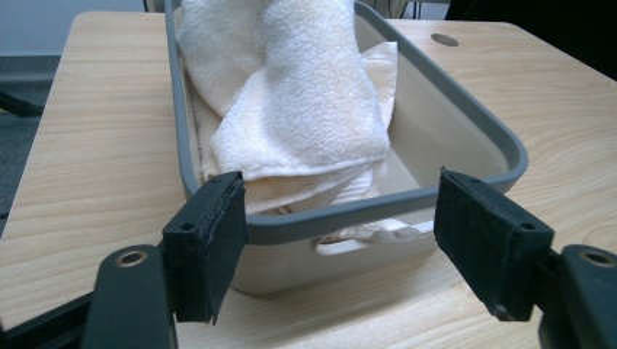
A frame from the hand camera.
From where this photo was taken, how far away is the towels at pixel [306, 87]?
From the lens, the towels at pixel [306, 87] is about 16.9 cm away.
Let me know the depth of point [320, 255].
Point [320, 255] has a depth from the camera of 16.1 cm.
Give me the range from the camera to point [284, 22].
From the viewpoint of this photo, point [284, 22] is 17.9 cm away.
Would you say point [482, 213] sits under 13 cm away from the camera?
Yes
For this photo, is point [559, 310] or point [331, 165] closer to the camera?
Of point [559, 310] and point [331, 165], the one in front from the camera's view is point [559, 310].
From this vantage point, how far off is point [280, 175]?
Point [280, 175] lies at roughly 16.6 cm from the camera.
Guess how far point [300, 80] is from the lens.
From the lens, point [300, 80] is about 17.1 cm away.
